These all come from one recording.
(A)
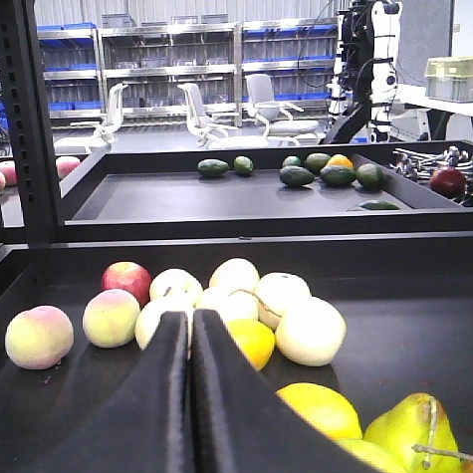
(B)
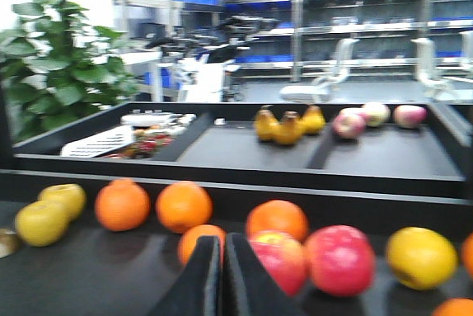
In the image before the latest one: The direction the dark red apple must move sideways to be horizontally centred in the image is left.
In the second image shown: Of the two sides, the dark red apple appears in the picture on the right.
